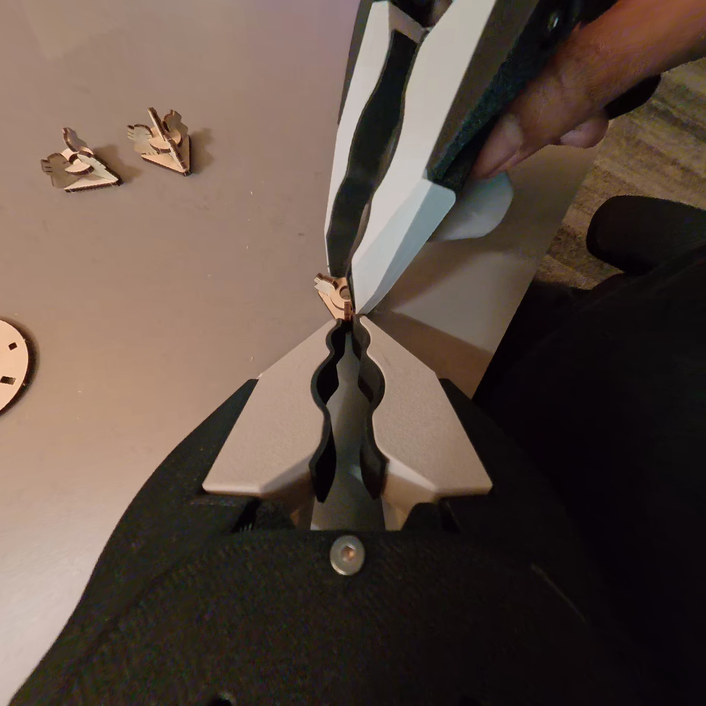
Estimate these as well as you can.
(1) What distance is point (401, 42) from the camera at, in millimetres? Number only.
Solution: 100
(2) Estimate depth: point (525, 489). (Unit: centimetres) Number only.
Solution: 6.4
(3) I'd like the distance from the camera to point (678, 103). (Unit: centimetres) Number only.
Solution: 129.8
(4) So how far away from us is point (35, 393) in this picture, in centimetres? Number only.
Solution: 13.6
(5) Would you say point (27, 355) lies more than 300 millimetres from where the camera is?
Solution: No
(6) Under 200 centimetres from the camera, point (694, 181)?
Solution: Yes
